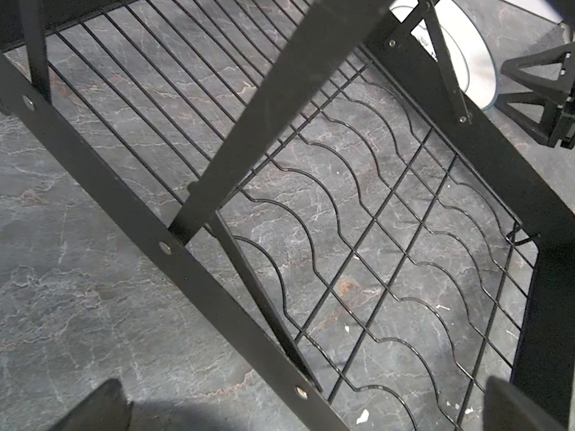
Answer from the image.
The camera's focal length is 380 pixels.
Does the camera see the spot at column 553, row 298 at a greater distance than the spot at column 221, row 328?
Yes.
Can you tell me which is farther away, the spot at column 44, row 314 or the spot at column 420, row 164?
spot at column 420, row 164
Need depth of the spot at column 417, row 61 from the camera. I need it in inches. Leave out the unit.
13.2
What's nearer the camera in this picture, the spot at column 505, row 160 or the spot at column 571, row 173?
spot at column 505, row 160
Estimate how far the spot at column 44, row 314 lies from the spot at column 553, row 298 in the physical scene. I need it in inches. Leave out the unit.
14.8
